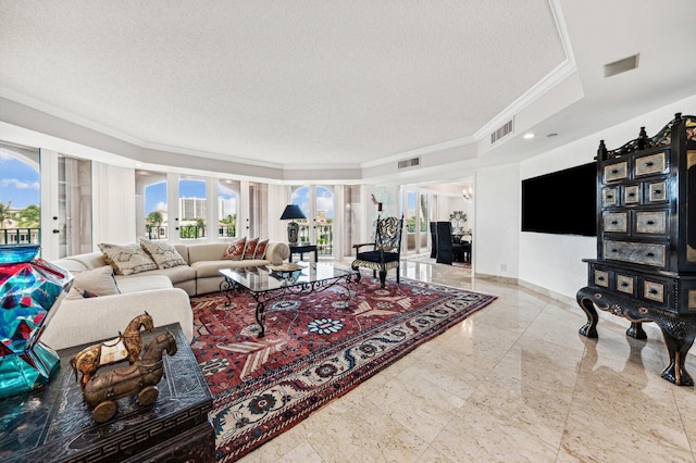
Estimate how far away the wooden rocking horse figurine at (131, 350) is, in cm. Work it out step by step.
Edges: (74, 375), (154, 326)
Physical size: about 32.0 cm
Size in pixels = sqrt((154 - 74)^2 + (375 - 326)^2) = 94 px
Focal length: about 270 px
Distance = focal length * physical size / size in pixels = 270 * 32.0 / 94 = 91.9 cm
